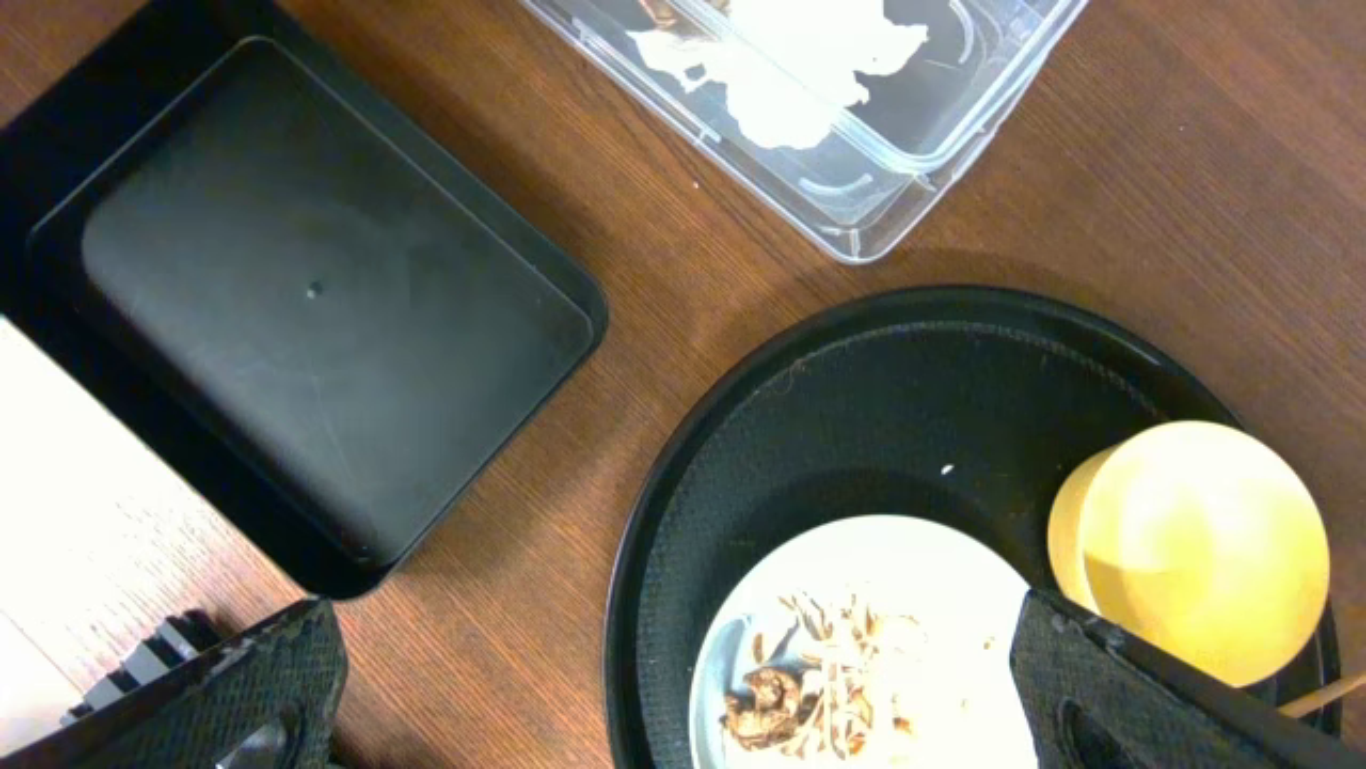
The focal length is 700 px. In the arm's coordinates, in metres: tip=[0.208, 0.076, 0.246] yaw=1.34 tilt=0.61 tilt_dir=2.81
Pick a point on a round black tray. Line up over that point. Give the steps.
Round black tray: pixel (927, 404)
Going straight down, the gripper lands at: (645, 530)
Gap right in the image: about 0.147 m
Gap up in the image: about 0.066 m
Image right, in the arm's axes = (cos(yaw), sin(yaw)) = (cos(1.34), sin(1.34)) = (0.229, 0.973)
Image up, in the arm's axes = (-sin(yaw), cos(yaw)) = (-0.973, 0.229)
Move = gap right * image right + gap up * image up = 0.147 * (0.229, 0.973) + 0.066 * (-0.973, 0.229) = (-0.031, 0.158) m
Goal = tip + move = (0.208, 0.076) + (-0.031, 0.158) = (0.177, 0.234) m
Length of the move = sqrt((-0.031)^2 + 0.158^2) = 0.161 m
Already lined up (within 0.02 m)? 0.161 >= 0.02, so no
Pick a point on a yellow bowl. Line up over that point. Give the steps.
Yellow bowl: pixel (1187, 541)
Going straight down, the gripper lands at: (645, 530)
Gap right in the image: about 0.278 m
Gap up in the image: about -0.003 m
Image right, in the arm's axes = (cos(yaw), sin(yaw)) = (cos(1.34), sin(1.34)) = (0.229, 0.973)
Image up, in the arm's axes = (-sin(yaw), cos(yaw)) = (-0.973, 0.229)
Move = gap right * image right + gap up * image up = 0.278 * (0.229, 0.973) + (-0.003) * (-0.973, 0.229) = (0.067, 0.270) m
Goal = tip + move = (0.208, 0.076) + (0.067, 0.270) = (0.275, 0.346) m
Length of the move = sqrt(0.067^2 + 0.270^2) = 0.278 m
Already lined up (within 0.02 m)? 0.278 >= 0.02, so no
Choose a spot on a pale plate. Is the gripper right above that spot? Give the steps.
Pale plate: pixel (927, 573)
Going straight down, the gripper lands at: (645, 530)
Gap right in the image: about 0.141 m
Gap up in the image: about -0.020 m
Image right, in the arm's axes = (cos(yaw), sin(yaw)) = (cos(1.34), sin(1.34)) = (0.229, 0.973)
Image up, in the arm's axes = (-sin(yaw), cos(yaw)) = (-0.973, 0.229)
Move = gap right * image right + gap up * image up = 0.141 * (0.229, 0.973) + (-0.020) * (-0.973, 0.229) = (0.052, 0.133) m
Goal = tip + move = (0.208, 0.076) + (0.052, 0.133) = (0.260, 0.209) m
Length of the move = sqrt(0.052^2 + 0.133^2) = 0.143 m
Lined up (within 0.02 m)? 0.143 >= 0.02, so no
